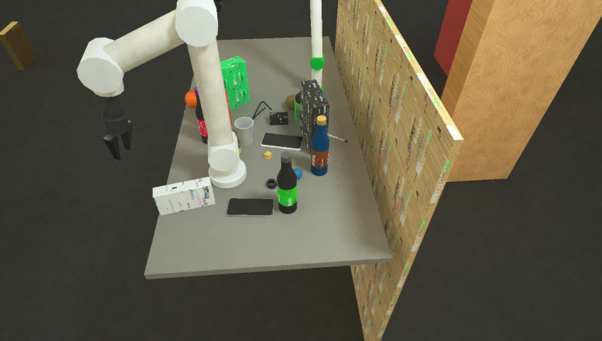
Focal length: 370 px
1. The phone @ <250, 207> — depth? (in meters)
about 1.18 m
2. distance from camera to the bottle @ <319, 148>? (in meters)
about 1.20 m
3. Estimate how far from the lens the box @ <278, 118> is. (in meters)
about 1.47 m
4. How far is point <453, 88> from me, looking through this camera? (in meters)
about 2.02 m
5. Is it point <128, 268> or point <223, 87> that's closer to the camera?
point <223, 87>
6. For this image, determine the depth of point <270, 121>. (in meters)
about 1.47 m
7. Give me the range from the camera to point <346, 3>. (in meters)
about 1.72 m
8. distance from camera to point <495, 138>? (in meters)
about 2.19 m
